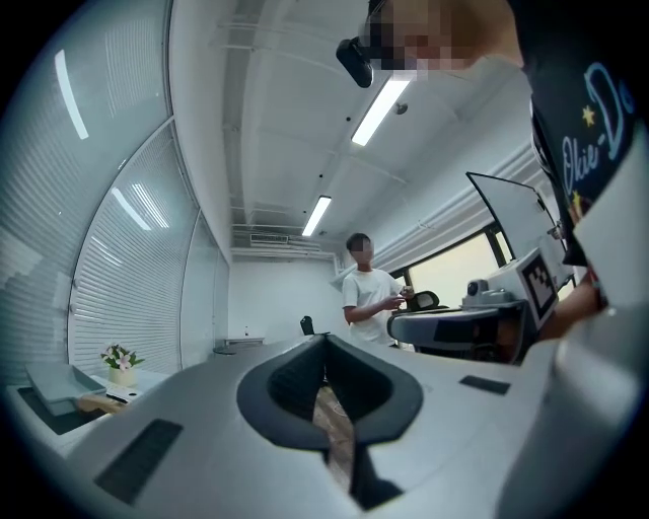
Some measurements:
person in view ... YES.
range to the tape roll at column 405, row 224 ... Tape roll not found.
